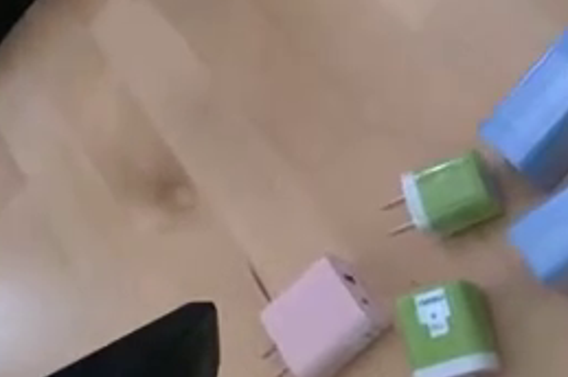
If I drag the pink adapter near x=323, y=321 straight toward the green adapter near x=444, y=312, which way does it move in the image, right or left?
right
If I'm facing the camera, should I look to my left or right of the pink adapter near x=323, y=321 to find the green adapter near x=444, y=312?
left
